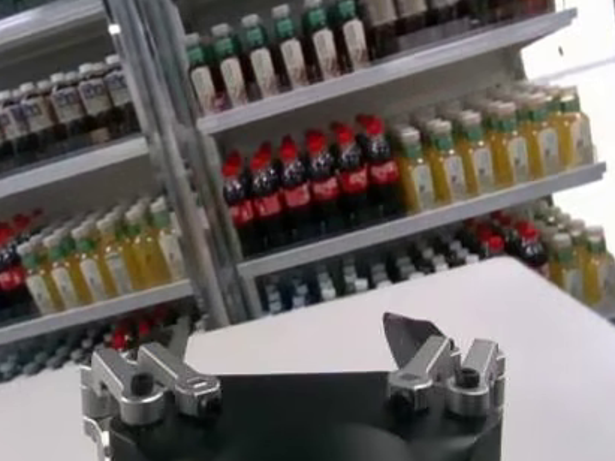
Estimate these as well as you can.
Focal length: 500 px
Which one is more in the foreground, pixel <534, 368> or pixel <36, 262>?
pixel <534, 368>
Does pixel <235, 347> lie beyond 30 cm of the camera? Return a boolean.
True
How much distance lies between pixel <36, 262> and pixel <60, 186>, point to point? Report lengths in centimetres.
33.0
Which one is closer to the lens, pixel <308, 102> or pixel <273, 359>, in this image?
pixel <273, 359>
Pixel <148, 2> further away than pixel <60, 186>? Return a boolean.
False
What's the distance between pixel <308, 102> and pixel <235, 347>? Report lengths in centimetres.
68.2
